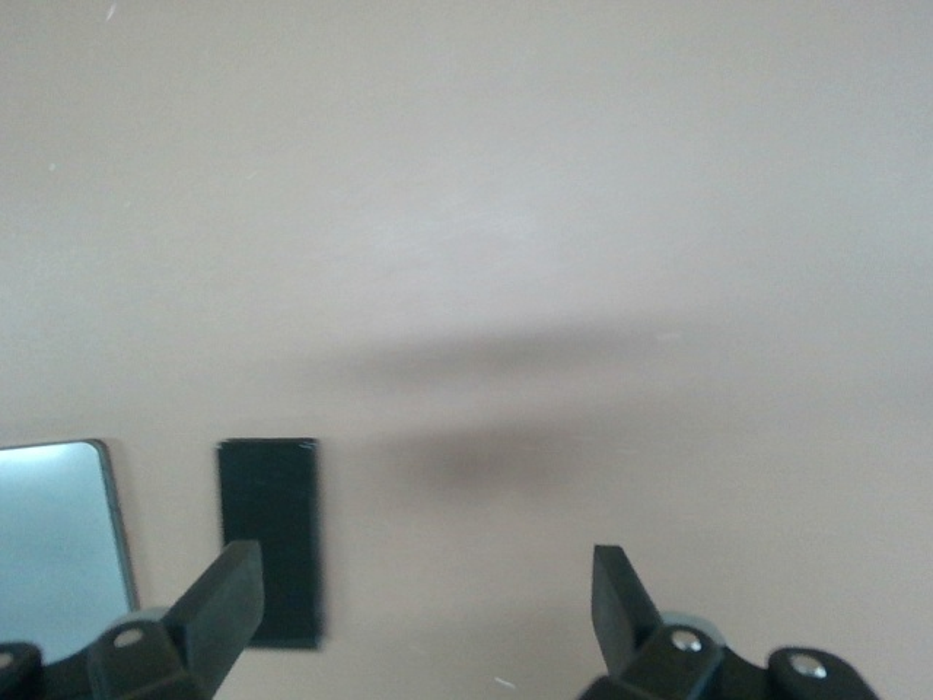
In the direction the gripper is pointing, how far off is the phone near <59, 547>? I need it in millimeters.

around 232 millimetres

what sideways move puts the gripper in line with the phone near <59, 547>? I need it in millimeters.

285 millimetres to the left

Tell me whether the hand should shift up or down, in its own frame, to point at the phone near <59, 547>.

down

